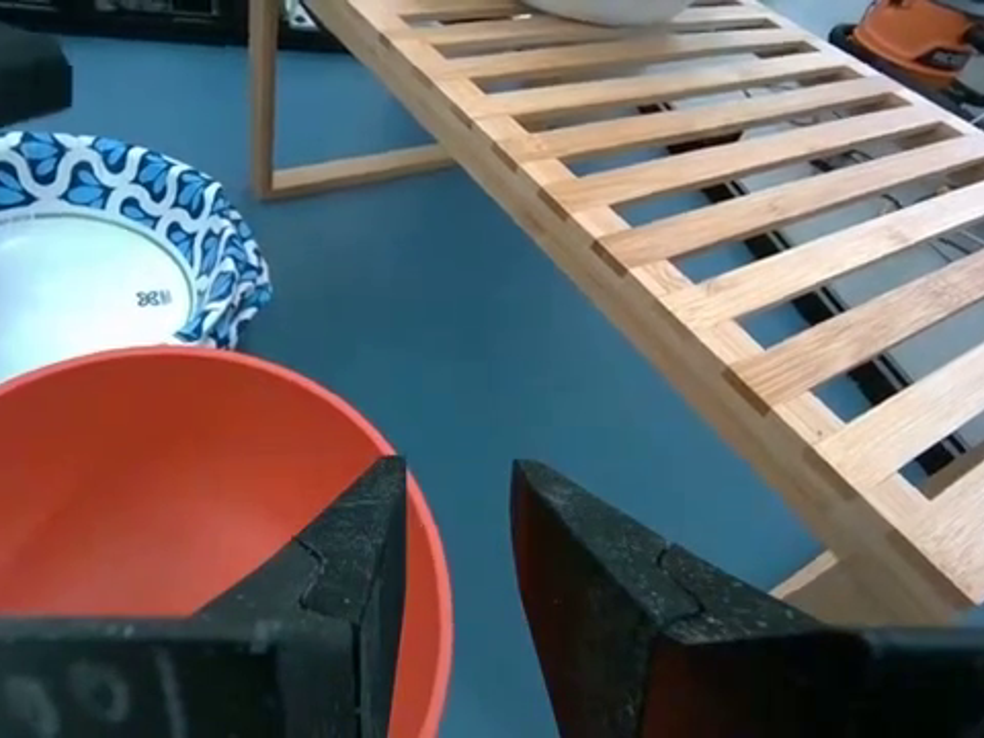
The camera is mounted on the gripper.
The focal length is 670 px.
Question: fingertips to the red bowl near (113, 484) under 8.7 centimetres? True or false?
Answer: false

Question: gripper pushed 16 centimetres where it points... still short of the patterned bowl near (72, 253)? True or false?
Answer: true

Question: Sideways adjustment for the patterned bowl near (72, 253), in cm? Round it. Count right as positive.
Answer: -18

